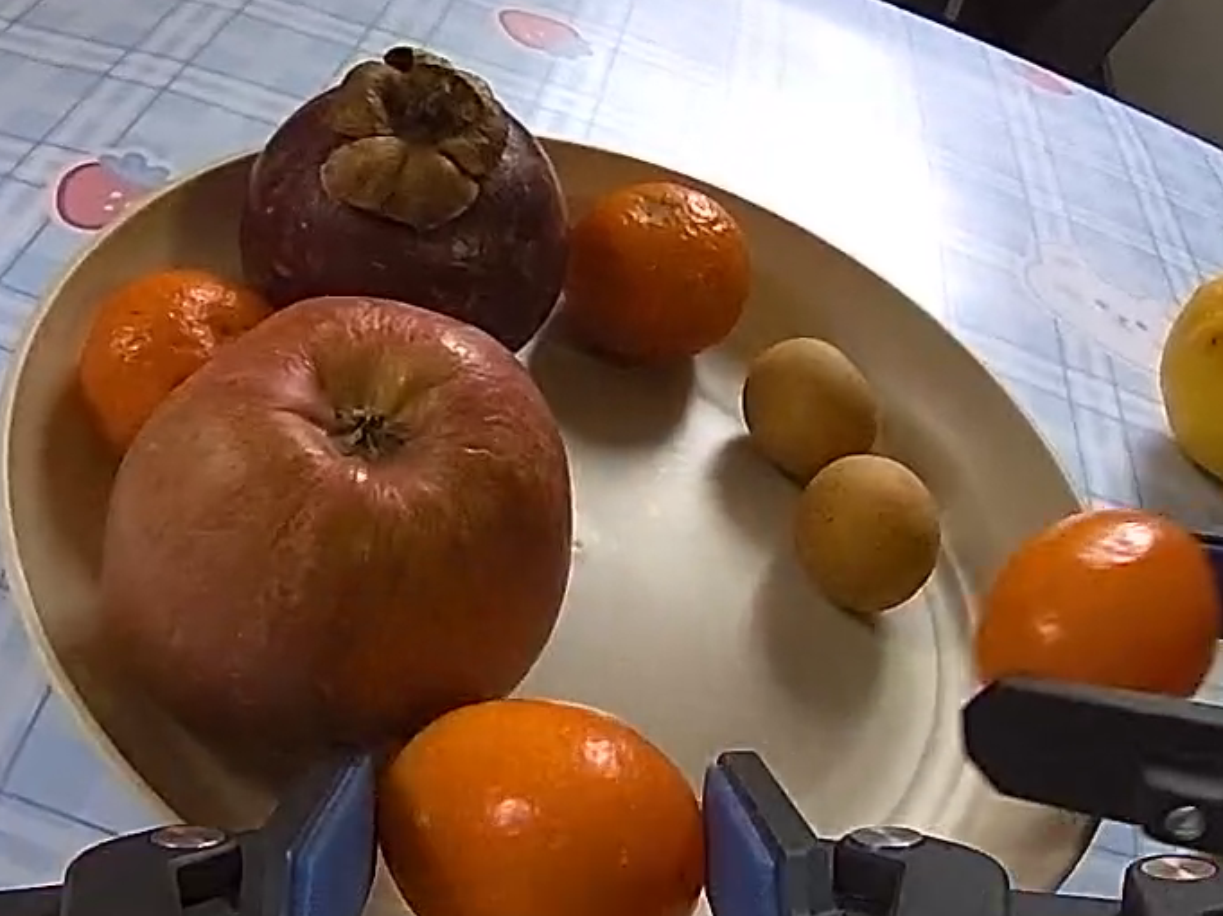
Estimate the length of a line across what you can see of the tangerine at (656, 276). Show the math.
True size ≈ 3.8 cm
Edges: (656, 180), (656, 361)
Size in pixels = 361 − 180 = 181 px
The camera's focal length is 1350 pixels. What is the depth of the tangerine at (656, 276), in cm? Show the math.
Distance = focal length × true size ÷ size in pixels = 1350 × 3.8 ÷ 181 = 28.3 cm
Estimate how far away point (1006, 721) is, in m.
0.176
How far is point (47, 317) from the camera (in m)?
0.214
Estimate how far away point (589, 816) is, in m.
0.134
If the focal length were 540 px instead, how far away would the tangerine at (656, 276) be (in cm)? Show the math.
Distance = focal length × true size ÷ size in pixels = 540 × 3.8 ÷ 181 = 11.3 cm
